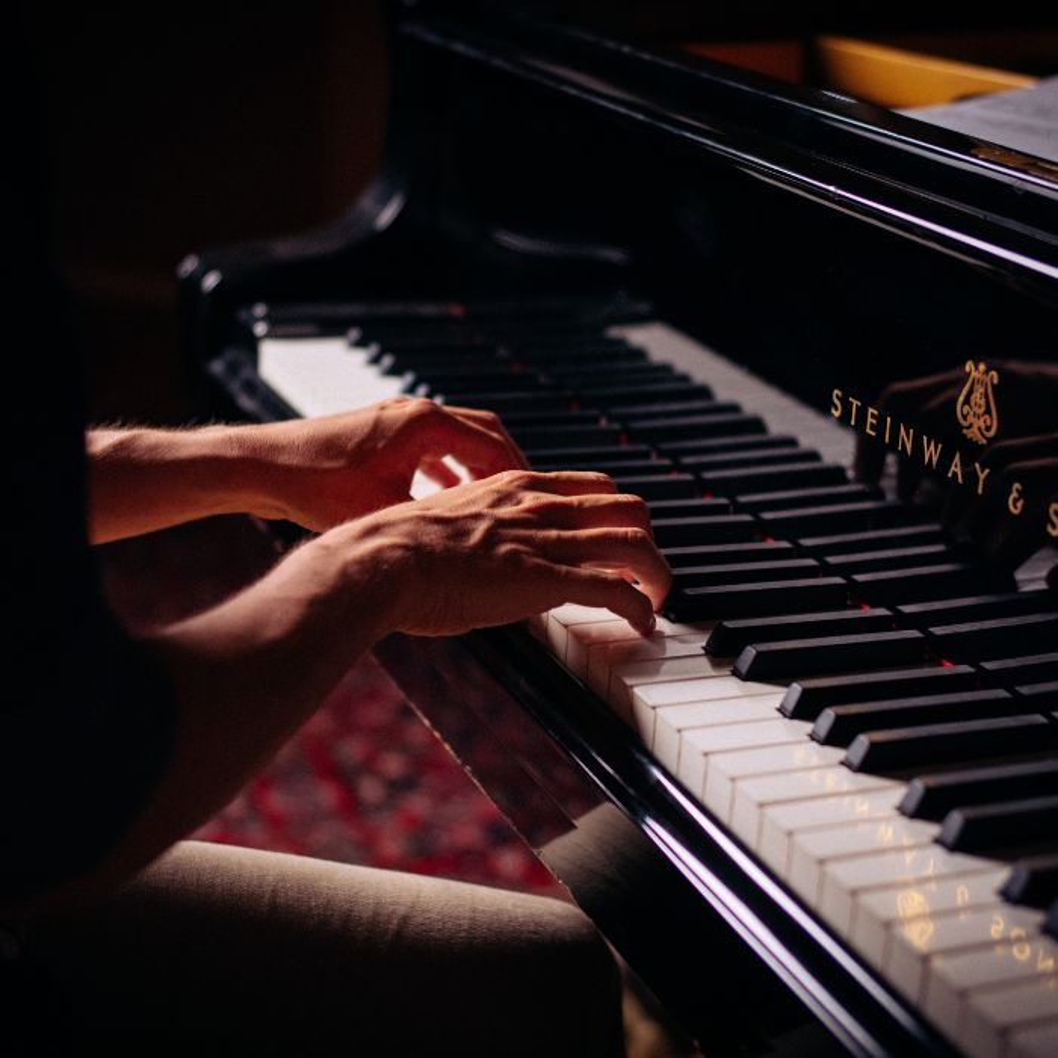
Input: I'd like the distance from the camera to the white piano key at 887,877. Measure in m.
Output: About 0.79 meters.
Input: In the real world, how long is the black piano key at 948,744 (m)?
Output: About 0.08 meters.
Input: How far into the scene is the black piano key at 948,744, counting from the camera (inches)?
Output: About 34 inches.
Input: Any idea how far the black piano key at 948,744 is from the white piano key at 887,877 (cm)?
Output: About 8 centimeters.
